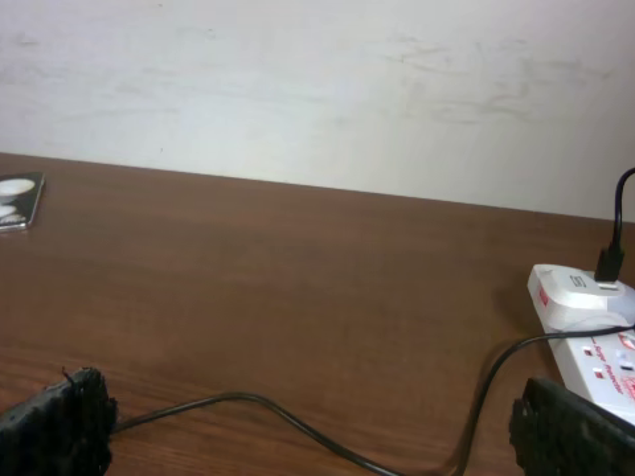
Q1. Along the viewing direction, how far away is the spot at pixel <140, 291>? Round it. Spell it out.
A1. Sixteen inches

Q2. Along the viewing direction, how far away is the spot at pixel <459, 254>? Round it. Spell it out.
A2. Nineteen inches

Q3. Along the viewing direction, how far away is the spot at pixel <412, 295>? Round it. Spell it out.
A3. Sixteen inches

